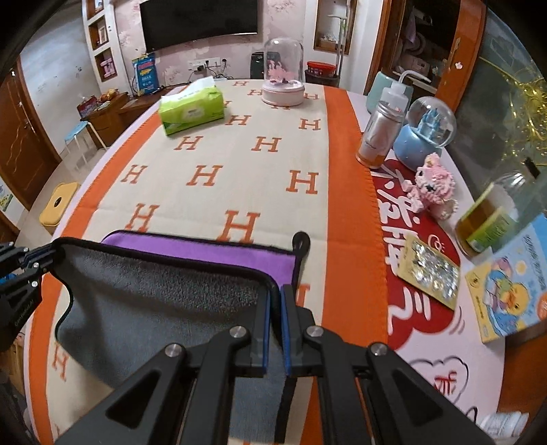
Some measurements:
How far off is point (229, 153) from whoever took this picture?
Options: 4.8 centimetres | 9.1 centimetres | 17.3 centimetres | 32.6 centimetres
32.6 centimetres
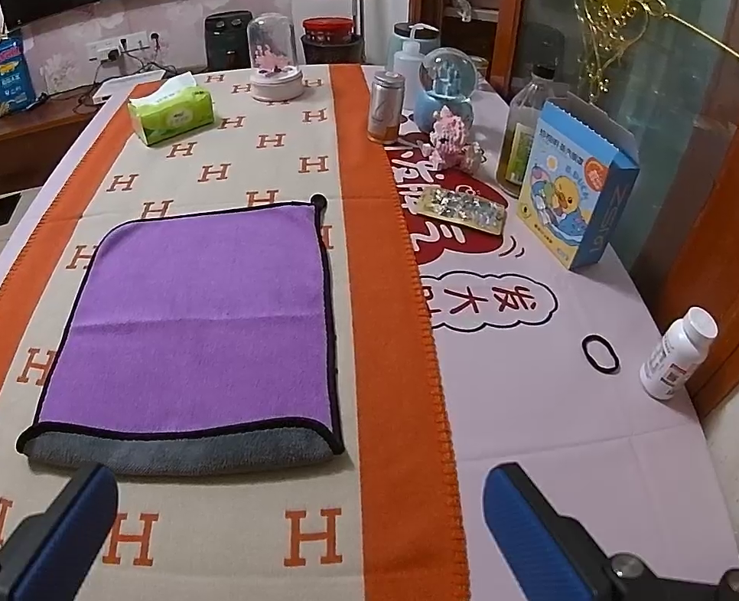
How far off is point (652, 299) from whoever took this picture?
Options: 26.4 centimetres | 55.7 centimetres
55.7 centimetres
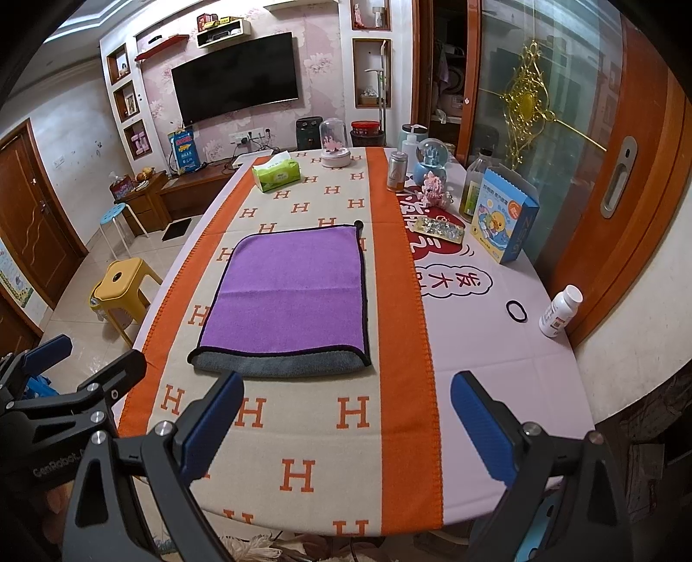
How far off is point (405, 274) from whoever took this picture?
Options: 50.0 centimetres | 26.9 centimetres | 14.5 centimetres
50.0 centimetres
